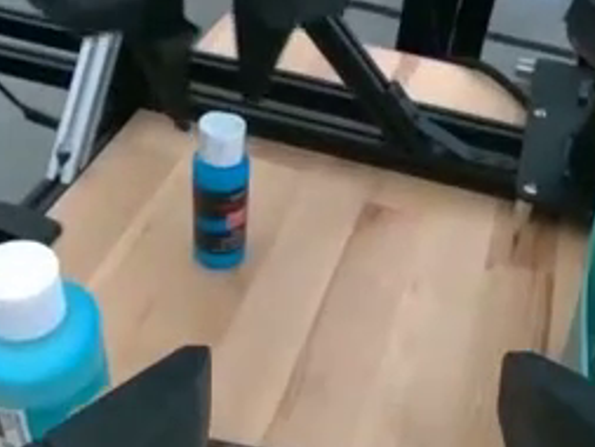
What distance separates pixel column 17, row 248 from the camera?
~25.4 centimeters
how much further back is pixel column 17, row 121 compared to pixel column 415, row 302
~153.6 centimeters
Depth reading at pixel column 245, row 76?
~44.0 centimeters
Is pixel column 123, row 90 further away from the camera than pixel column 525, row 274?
yes
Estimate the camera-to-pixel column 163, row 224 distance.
~51.3 centimeters
